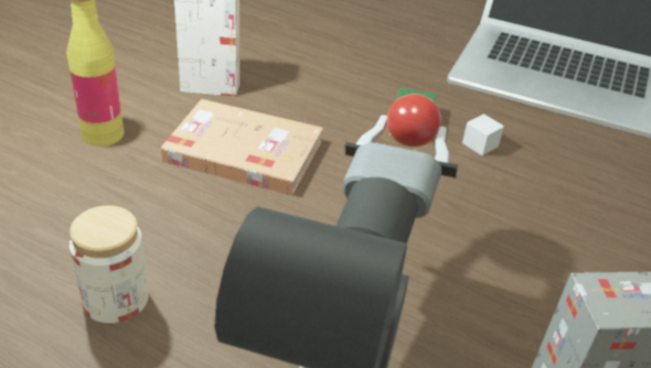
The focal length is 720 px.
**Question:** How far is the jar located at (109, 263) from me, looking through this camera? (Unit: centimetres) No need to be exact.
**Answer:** ~71 cm.

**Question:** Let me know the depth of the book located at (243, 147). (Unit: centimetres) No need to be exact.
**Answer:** ~99 cm.

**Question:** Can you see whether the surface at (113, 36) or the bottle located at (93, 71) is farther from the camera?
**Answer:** The surface at (113, 36).

